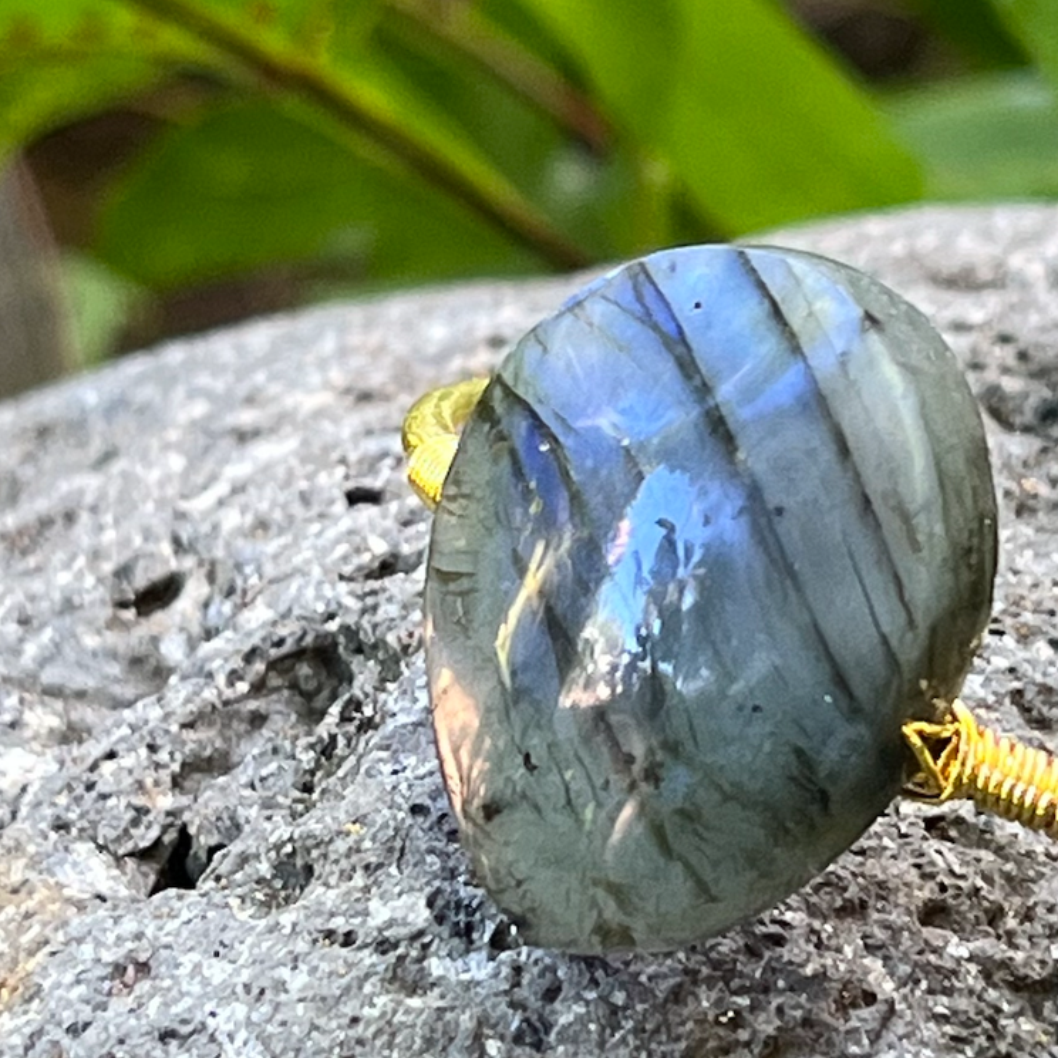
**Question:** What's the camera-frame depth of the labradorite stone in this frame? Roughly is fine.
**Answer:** About 7 cm.

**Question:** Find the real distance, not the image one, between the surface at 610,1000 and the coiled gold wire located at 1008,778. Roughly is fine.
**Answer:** About 1 cm.

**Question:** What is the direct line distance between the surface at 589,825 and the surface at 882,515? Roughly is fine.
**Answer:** About 1 cm.

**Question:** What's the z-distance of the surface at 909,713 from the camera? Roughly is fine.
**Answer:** About 7 cm.

